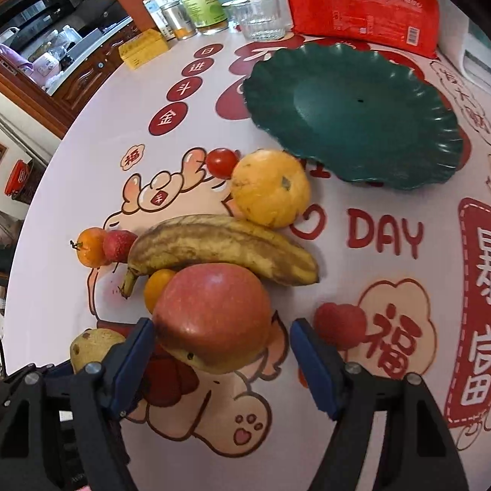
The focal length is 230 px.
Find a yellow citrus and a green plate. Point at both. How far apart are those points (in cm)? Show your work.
Yellow citrus: pixel (270, 188), depth ≈ 12.8 cm
Green plate: pixel (353, 113), depth ≈ 16.6 cm
Offset in the image plane ≈ 14.5 cm
Depth offset = 16.6 − 12.8 = 3.8 cm
Straight-line distance = √(offset in the image plane² + depth offset²) = √(14.5² + 3.8²) = 15.0 cm
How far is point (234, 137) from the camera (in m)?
0.207
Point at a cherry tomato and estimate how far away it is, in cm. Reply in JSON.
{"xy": [220, 162], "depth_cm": 17.8}
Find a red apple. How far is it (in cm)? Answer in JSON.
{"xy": [214, 315], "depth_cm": 11.1}
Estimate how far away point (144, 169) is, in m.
0.235
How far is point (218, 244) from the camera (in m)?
0.147
